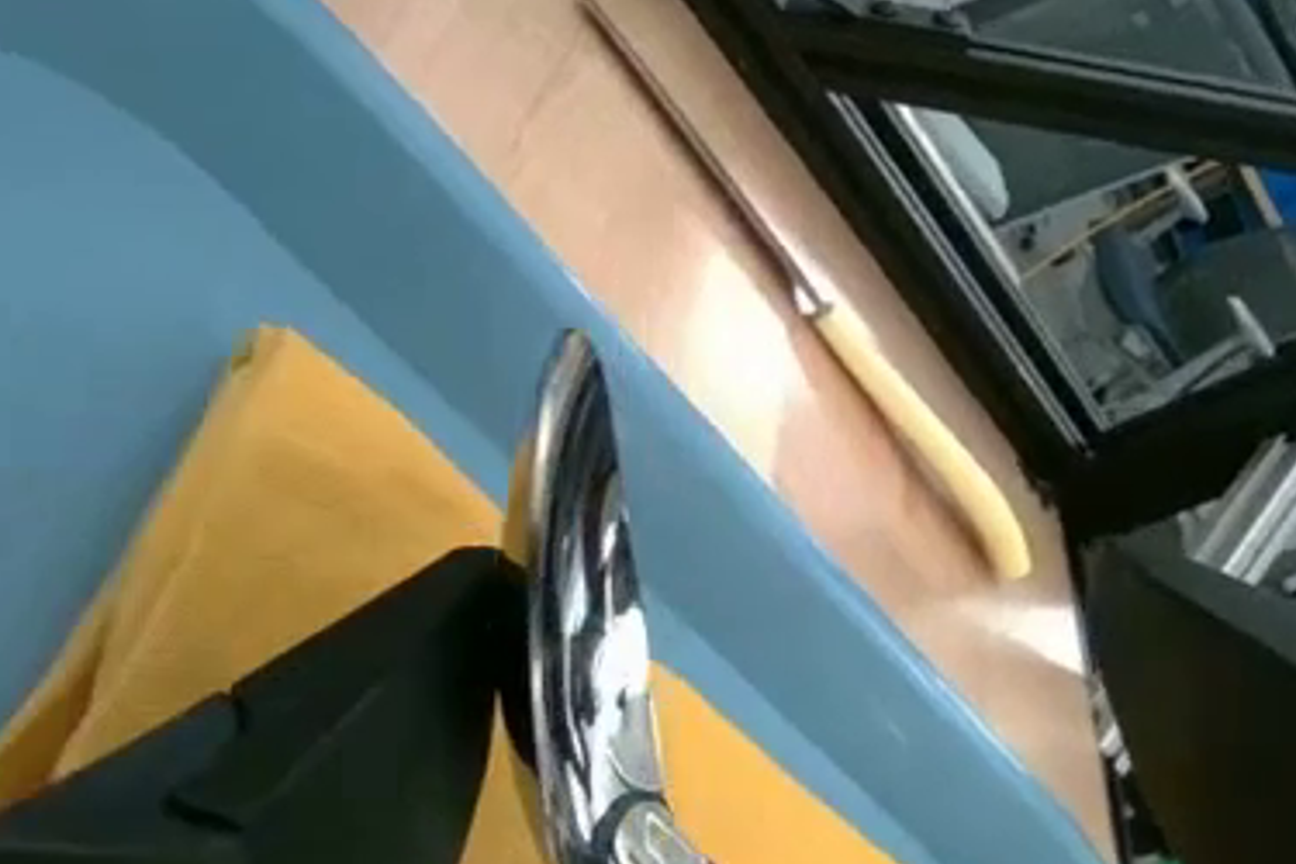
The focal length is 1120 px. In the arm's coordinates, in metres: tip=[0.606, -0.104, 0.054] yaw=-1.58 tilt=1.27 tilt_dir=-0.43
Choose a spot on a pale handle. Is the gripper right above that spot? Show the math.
Pale handle: pixel (962, 478)
Where the gripper would land: (357, 736)
Error right in the image ≈ 0.191 m
Error up in the image ≈ 0.145 m
Image right, in the arm's axes = (cos(yaw), sin(yaw)) = (cos(-1.58), sin(-1.58)) = (-0.009, -1.000)
Image up, in the arm's axes = (-sin(yaw), cos(yaw)) = (1.000, -0.009)
Move = error right * image right + error up * image up = 0.191 * (-0.009, -1.000) + 0.145 * (1.000, -0.009) = (0.143, -0.192) m
Goal = tip + move = (0.606, -0.104) + (0.143, -0.192) = (0.749, -0.296) m
Distance to move = sqrt(0.143^2 + (-0.192)^2) = 0.239 m
Lined up (within 0.02 m)? 0.239 >= 0.02, so no
